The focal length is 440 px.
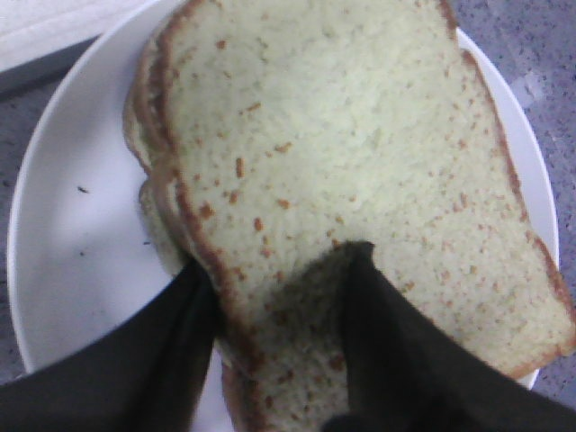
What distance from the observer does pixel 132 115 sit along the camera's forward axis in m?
0.120

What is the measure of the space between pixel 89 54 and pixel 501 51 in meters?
0.165

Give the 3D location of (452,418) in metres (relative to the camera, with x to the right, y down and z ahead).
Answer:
(0.023, 0.032, 0.063)

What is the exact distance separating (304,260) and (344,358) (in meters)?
0.029

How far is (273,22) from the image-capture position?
11.5cm

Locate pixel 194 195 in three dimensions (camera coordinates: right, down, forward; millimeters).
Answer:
(-23, 0, 107)

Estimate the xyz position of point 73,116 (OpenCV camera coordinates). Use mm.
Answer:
(-59, -22, 123)

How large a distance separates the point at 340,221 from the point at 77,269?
0.255ft

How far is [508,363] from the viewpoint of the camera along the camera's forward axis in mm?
136

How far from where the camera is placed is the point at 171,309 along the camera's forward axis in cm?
9.2

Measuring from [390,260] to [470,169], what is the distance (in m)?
0.038

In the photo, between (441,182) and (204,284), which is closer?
(204,284)

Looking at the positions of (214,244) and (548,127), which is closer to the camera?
(214,244)

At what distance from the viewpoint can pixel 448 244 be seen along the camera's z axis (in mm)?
130

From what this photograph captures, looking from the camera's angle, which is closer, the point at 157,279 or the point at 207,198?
the point at 207,198

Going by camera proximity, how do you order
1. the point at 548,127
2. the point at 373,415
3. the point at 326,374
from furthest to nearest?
the point at 548,127
the point at 326,374
the point at 373,415

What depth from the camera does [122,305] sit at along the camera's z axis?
0.134m

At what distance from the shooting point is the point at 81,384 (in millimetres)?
65

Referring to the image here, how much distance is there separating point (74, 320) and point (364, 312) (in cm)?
8.4

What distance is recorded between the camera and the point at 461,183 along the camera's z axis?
132 mm

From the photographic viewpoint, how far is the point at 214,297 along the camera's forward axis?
111mm

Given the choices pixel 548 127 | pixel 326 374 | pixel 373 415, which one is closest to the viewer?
pixel 373 415

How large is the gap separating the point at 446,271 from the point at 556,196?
0.334 ft
